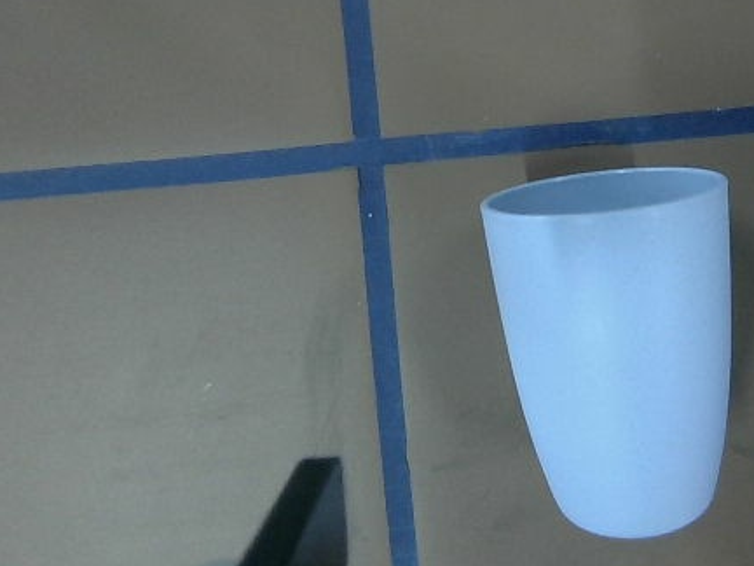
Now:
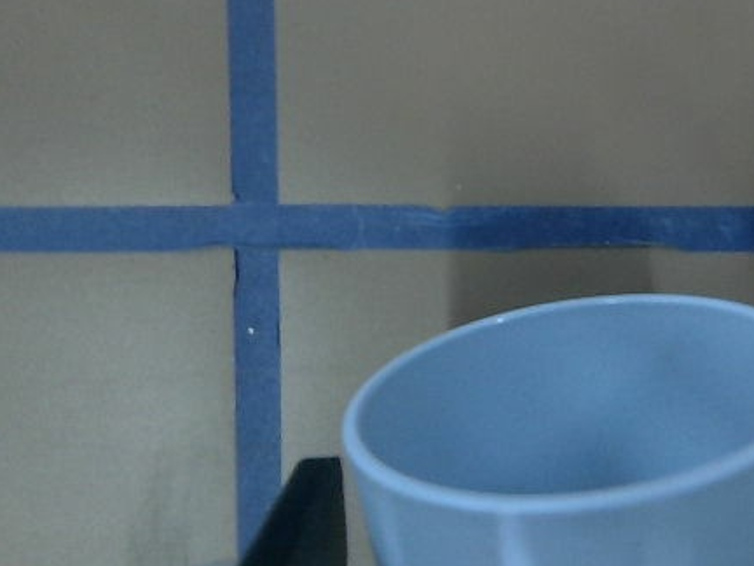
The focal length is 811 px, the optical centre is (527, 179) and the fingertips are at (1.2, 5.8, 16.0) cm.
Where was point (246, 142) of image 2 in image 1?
[359, 103]
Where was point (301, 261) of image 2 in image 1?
[397, 171]
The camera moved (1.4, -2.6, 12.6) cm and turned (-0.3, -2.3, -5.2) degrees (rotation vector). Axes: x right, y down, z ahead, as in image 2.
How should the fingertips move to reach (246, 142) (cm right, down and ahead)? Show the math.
Match in image 1: (359, 103)
Lens distortion: small
Corrected for the turn = (359, 103) rotated by (0.3, 2.3, 5.2) degrees = (400, 86)
Shift in x = 400 − 246 = 154 px
Pixels from centre = 400 − 527 = -127 px
Depth = (focal length × move right − pixels from centre × move ahead) / shift = (811 × 1.4 − (-127) × 12.6) / 154 = (1135.4 − (-1600.2)) / 154 = 2735.6 / 154 = 17.8 cm
Right of the camera = (x − centre x) × depth / focal length = (246 − 527) × 17.8 / 811 = -6.2 cm
Down from the camera = (y − centre y) × depth / focal length = (142 − 179) × 17.8 / 811 = -0.8 cm
Offset = (right, down, depth) − fingertips = (-6.2, -0.8, 17.8) − (1.2, 5.8, 16.0) = (-7.4, -6.6, 1.8) cm
Between the fingers? no
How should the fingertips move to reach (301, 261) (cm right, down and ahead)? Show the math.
Match in image 1: (397, 171)
Lens distortion: small
Corrected for the turn = (397, 171) rotated by (0.3, 2.3, 5.2) degrees = (432, 157)
Shift in x = 432 − 301 = 131 px
Pixels from centre = 432 − 527 = -95 px
Depth = (focal length × move right − pixels from centre × move ahead) / shift = (811 × 1.4 − (-95) × 12.6) / 131 = (1135.4 − (-1197)) / 131 = 2332.4 / 131 = 17.8 cm
Right of the camera = (x − centre x) × depth / focal length = (301 − 527) × 17.8 / 811 = -5.0 cm
Down from the camera = (y − centre y) × depth / focal length = (261 − 179) × 17.8 / 811 = 1.8 cm
Offset = (right, down, depth) − fingertips = (-5.0, 1.8, 17.8) − (1.2, 5.8, 16.0) = (-6.2, -4.0, 1.8) cm
Between the fingers? no
